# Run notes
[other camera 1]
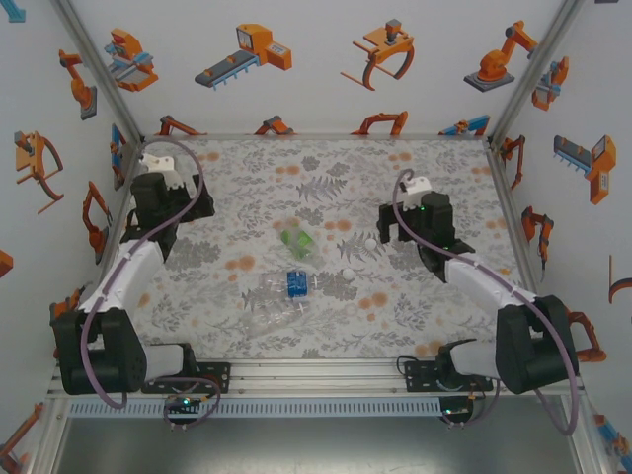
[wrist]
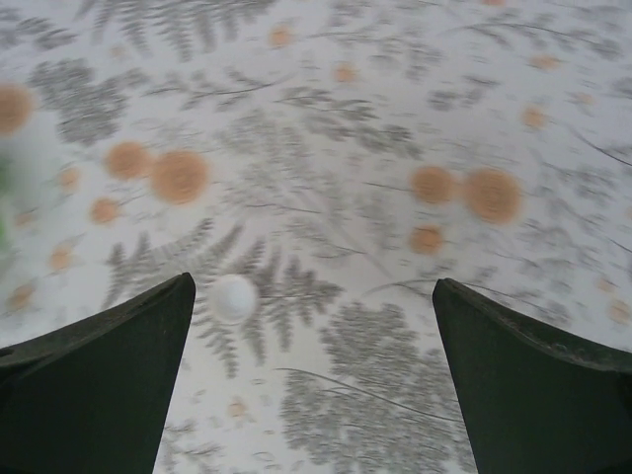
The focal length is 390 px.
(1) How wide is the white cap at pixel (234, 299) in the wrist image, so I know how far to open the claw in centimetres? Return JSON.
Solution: {"result_cm": 3.3}
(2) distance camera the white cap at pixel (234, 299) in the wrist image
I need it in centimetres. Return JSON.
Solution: {"result_cm": 25.3}
